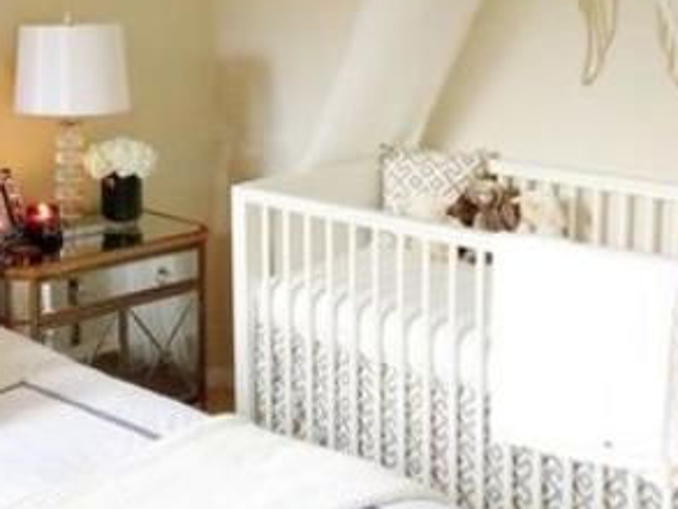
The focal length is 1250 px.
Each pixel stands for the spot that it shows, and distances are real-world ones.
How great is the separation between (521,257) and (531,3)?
44.0 inches

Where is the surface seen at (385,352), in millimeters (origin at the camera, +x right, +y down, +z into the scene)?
(111, 241, 3181)

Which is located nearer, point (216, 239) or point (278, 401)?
point (278, 401)

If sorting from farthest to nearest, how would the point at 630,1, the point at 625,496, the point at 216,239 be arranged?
1. the point at 216,239
2. the point at 630,1
3. the point at 625,496

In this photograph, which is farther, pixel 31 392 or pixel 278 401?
pixel 278 401

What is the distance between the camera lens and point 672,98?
133 inches

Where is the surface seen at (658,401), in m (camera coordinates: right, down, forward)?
(0.62, 0.28, 2.59)

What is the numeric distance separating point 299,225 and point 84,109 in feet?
2.40

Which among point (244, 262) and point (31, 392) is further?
point (244, 262)

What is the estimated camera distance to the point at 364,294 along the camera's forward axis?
3.29 meters

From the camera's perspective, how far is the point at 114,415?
8.78 ft

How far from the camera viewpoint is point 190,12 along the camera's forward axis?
4.28 metres

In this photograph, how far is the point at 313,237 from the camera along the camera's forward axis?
3.73 meters

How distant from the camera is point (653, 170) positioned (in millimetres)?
3454

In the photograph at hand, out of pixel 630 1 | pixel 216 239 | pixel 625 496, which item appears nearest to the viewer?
pixel 625 496

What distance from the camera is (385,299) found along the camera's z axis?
3237 mm

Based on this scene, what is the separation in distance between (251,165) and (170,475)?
2207 mm

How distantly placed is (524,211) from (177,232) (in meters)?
1.02

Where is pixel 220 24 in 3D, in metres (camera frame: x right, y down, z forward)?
(-0.41, -0.81, 4.36)

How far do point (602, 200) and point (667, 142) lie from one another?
23 centimetres

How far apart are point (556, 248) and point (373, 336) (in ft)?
2.10

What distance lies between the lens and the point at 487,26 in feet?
12.1

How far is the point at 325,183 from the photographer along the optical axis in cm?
361
